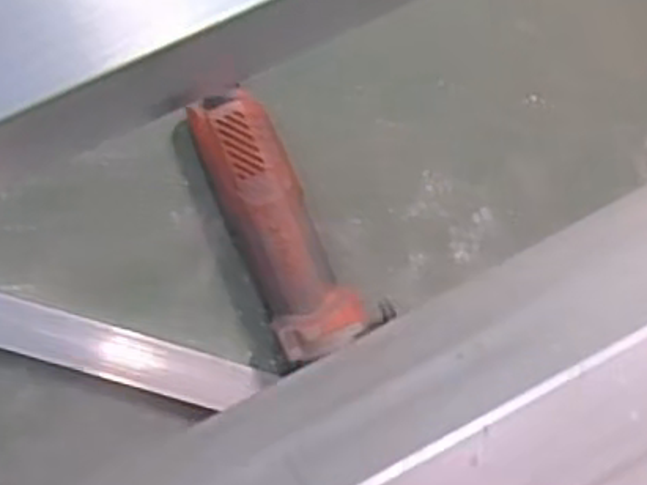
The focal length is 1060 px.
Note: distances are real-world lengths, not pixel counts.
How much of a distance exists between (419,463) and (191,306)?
27.05 inches

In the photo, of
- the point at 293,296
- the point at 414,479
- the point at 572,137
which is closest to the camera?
the point at 414,479

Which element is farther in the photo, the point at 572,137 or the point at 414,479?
the point at 572,137

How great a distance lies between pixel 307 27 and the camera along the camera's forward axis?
86.8 cm

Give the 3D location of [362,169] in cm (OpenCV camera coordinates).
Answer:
(3.3, -6.2, 89.7)

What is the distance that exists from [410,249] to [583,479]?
67.5 centimetres

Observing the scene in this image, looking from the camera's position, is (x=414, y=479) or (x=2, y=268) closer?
(x=414, y=479)

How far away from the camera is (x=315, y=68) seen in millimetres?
877

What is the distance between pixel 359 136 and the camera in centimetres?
89.3

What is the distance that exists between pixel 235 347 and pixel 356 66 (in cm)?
25.7

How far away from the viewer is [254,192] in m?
0.83

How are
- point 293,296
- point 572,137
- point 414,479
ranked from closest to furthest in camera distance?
1. point 414,479
2. point 293,296
3. point 572,137

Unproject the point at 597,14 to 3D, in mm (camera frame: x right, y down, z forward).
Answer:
(241, -201, 939)

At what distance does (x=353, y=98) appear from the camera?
2.915 ft

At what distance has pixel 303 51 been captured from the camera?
87.2 centimetres

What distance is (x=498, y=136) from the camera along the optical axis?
0.92m

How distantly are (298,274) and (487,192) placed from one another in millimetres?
191

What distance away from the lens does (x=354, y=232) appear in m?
0.90

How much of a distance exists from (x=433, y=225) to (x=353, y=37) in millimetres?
175

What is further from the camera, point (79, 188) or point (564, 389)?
point (79, 188)

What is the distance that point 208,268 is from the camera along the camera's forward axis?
2.909ft

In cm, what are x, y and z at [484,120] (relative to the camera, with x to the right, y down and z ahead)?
(13.8, -10.5, 91.6)
